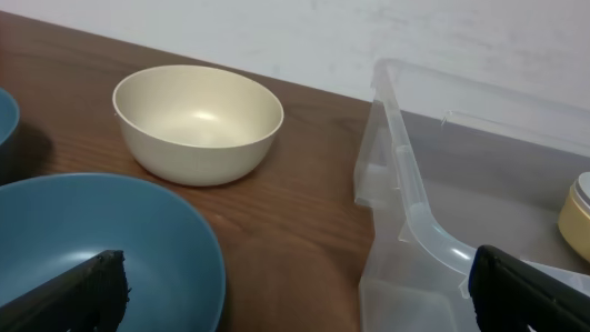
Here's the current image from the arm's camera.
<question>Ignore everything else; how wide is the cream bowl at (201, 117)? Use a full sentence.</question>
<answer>The cream bowl at (201, 117) has a width of 148 mm.</answer>
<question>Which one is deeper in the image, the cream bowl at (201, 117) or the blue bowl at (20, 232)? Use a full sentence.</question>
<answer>Between the blue bowl at (20, 232) and the cream bowl at (201, 117), the more distant from the lens is the cream bowl.</answer>
